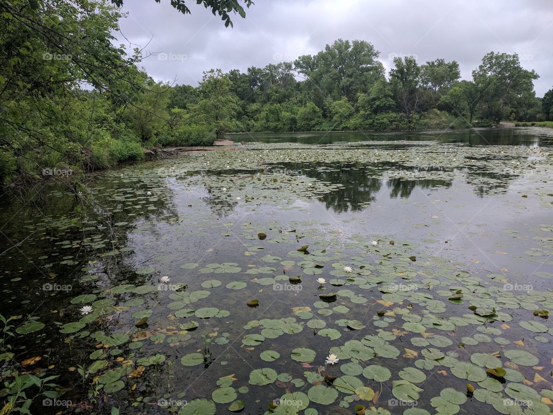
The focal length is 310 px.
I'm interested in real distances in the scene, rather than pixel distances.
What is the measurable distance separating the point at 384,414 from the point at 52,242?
227 inches

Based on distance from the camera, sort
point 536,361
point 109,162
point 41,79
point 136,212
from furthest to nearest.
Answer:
point 109,162
point 136,212
point 41,79
point 536,361

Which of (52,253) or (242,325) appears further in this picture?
(52,253)

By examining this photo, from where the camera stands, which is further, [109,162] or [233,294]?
[109,162]

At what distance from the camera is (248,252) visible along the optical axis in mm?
4777

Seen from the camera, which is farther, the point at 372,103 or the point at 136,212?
the point at 372,103

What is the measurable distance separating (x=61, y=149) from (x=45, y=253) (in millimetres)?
2179

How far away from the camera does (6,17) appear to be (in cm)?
353

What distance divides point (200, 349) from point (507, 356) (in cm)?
252

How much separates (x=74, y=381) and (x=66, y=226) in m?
4.84

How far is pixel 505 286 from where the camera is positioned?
11.5 ft

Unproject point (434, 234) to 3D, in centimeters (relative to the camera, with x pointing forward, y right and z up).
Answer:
(521, 264, -46)

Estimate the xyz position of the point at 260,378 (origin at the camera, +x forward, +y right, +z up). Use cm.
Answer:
(236, -12, -130)

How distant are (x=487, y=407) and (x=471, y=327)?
921 millimetres

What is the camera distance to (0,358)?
8.36 feet

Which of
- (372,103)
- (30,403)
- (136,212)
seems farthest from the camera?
(372,103)

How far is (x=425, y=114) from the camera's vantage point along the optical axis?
2234 inches

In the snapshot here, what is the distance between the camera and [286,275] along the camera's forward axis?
13.0 ft

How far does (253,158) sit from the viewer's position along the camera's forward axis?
1777cm

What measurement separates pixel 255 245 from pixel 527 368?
3562 millimetres

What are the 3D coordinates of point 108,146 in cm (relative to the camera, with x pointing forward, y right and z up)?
(1530, -828, 302)

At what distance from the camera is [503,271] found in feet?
12.7

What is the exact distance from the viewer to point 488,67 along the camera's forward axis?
5744 cm
